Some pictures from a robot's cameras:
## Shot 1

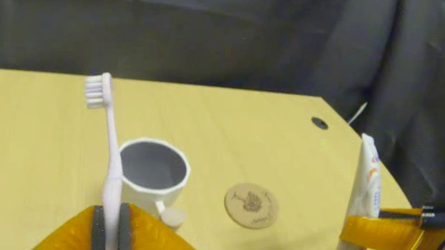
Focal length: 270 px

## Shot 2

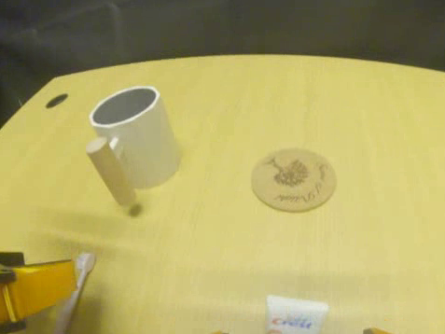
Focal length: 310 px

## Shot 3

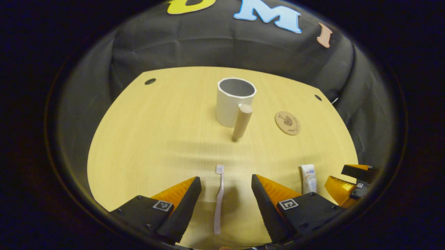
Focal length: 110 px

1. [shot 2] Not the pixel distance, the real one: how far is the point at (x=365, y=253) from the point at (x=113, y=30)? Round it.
Going straight from the point at (x=365, y=253) to the point at (x=113, y=30) covers 79 centimeters.
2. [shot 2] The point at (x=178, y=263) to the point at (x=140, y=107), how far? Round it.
The distance separating the point at (x=178, y=263) and the point at (x=140, y=107) is roughly 19 centimeters.
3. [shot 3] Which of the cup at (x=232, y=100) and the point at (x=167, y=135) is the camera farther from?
Between the point at (x=167, y=135) and the cup at (x=232, y=100), the one that lies farther from the camera is the point at (x=167, y=135).
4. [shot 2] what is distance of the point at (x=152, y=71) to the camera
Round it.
The point at (x=152, y=71) is at a depth of 63 centimeters.
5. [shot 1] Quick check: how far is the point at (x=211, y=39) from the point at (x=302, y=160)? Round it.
The point at (x=211, y=39) and the point at (x=302, y=160) sit about 44 centimeters from each other.
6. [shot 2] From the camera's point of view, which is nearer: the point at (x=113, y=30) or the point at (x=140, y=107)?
Of the point at (x=113, y=30) and the point at (x=140, y=107), the one in front from the camera's view is the point at (x=140, y=107).
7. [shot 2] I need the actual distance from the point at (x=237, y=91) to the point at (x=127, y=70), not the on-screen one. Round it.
A string stretched from the point at (x=237, y=91) to the point at (x=127, y=70) would measure 34 centimeters.
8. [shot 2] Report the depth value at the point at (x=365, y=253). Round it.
From where the picture was taken, the point at (x=365, y=253) is about 23 centimeters away.
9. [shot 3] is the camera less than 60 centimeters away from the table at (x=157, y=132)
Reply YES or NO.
YES
